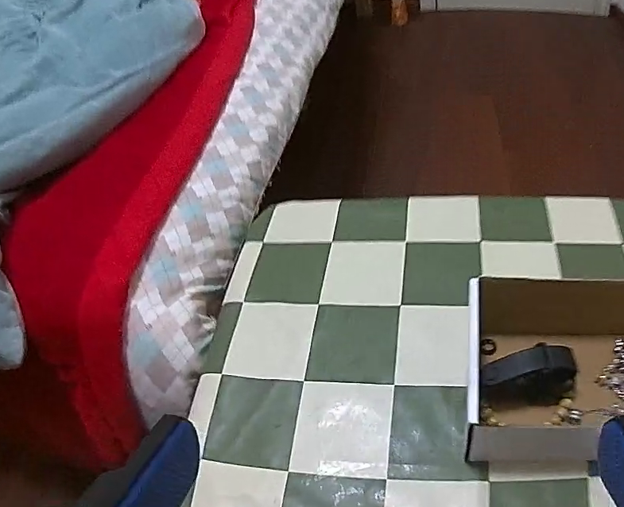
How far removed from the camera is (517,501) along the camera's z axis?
0.942ft

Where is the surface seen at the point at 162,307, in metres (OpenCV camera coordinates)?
(-0.149, 0.052, 0.466)

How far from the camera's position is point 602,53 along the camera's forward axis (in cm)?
157.7

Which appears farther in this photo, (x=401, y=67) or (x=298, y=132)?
(x=401, y=67)

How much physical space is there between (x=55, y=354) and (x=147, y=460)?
0.439 metres

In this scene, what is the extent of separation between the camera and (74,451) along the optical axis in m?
0.570

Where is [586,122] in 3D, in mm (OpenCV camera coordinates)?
(814, -411, 1274)

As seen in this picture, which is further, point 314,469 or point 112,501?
point 314,469

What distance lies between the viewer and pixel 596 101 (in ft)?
4.420

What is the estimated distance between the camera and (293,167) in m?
1.342

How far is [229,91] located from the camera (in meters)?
0.733

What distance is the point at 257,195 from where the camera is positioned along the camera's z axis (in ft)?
2.110

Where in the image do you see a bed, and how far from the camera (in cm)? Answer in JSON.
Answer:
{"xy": [91, 150], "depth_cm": 63.3}

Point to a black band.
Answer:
(532, 366)

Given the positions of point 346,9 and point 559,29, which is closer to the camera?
point 559,29

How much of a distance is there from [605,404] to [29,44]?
1.008 metres

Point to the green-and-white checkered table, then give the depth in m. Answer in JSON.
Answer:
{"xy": [361, 484], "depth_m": 0.324}

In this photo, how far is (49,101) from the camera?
0.616 metres

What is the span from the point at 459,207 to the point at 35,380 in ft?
1.710

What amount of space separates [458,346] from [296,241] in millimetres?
204
